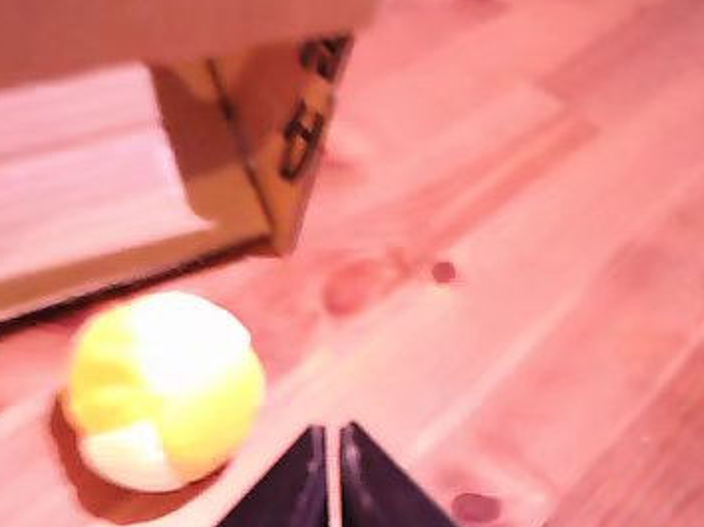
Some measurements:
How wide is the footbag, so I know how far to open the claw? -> The span of the footbag from edge to edge is 5.5 cm.
